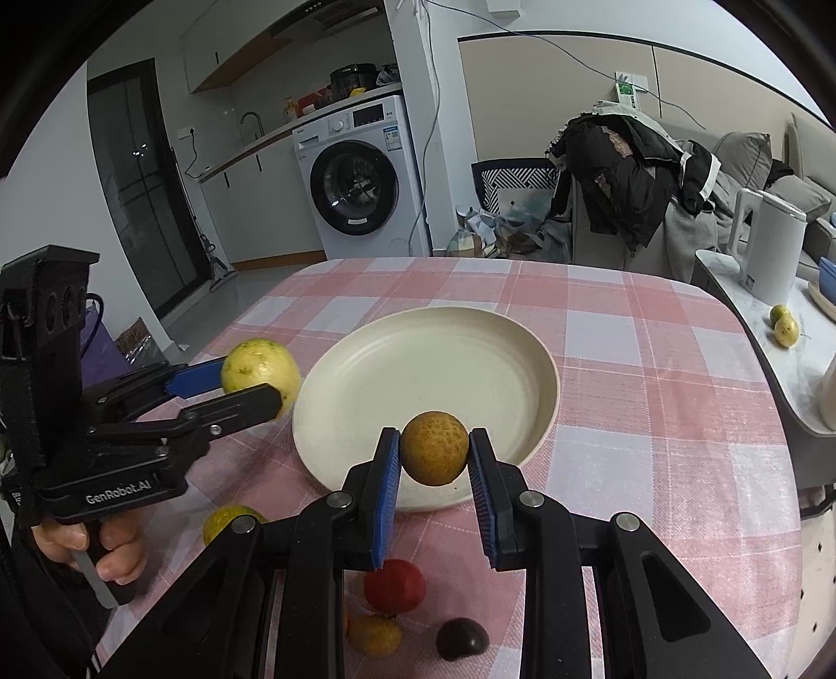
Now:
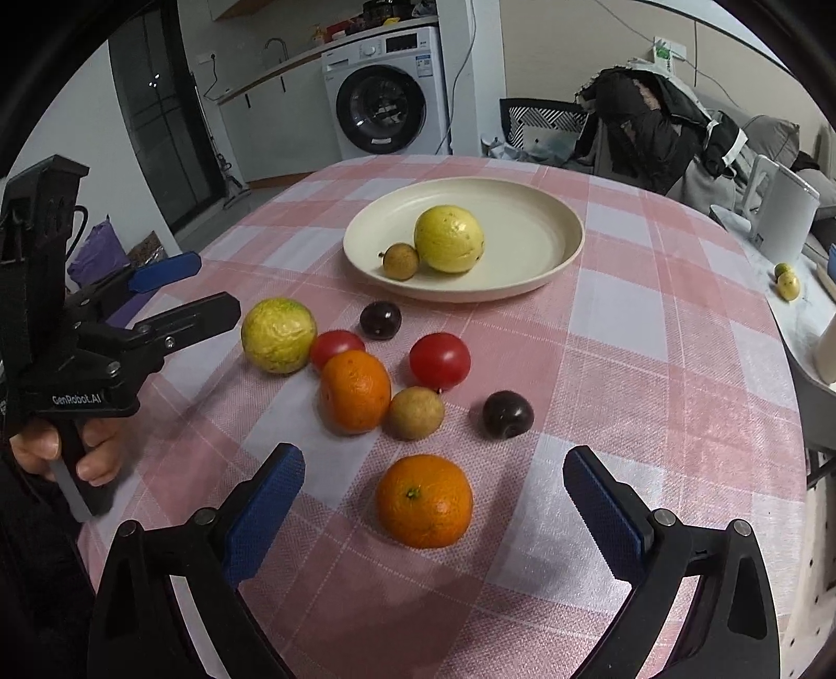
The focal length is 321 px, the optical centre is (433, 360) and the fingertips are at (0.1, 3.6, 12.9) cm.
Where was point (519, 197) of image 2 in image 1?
[488, 329]
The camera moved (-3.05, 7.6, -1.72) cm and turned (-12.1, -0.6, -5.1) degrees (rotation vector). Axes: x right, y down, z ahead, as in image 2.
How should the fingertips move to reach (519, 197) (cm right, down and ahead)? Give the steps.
In image 1: (488, 329)
Lens distortion: too large to triangulate
Depth by eye ≈ 26.2 cm
Right of the camera ≈ 8.0 cm
Down from the camera ≈ -15.1 cm
From the fingertips = (right, down, depth) - fingertips = (8.0, -15.1, 26.2) - (0.1, 3.6, 12.9) = (7.9, -18.7, 13.3) cm
If I closed now, would that point be between the fingertips? no
